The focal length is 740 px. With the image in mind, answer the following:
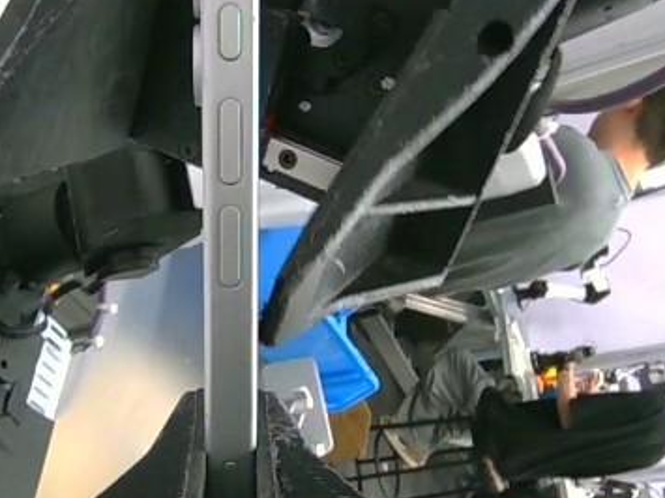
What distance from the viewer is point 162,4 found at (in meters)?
0.211

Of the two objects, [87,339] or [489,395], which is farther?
[489,395]

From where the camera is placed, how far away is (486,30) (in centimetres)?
17.3

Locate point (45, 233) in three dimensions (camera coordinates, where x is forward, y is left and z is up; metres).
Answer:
(0.463, 0.186, 0.011)

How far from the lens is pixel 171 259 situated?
28.05 inches

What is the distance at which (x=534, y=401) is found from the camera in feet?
10.213

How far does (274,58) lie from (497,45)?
66mm

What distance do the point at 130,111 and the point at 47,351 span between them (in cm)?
34.4

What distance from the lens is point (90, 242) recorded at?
0.431 metres

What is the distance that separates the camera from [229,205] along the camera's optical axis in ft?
0.334

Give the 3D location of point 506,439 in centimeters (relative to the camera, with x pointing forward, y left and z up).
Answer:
(309.9, -71.9, -79.4)

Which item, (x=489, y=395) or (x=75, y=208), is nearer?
(x=75, y=208)

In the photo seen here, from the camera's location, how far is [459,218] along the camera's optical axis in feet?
0.667

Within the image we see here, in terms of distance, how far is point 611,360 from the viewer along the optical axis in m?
3.614

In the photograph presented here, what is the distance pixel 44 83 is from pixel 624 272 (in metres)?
4.004

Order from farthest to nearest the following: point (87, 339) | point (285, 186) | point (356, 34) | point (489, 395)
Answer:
point (489, 395), point (87, 339), point (285, 186), point (356, 34)

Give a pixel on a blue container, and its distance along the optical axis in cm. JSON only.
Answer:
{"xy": [339, 362], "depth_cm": 82.0}

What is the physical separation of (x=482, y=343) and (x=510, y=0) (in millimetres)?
3323
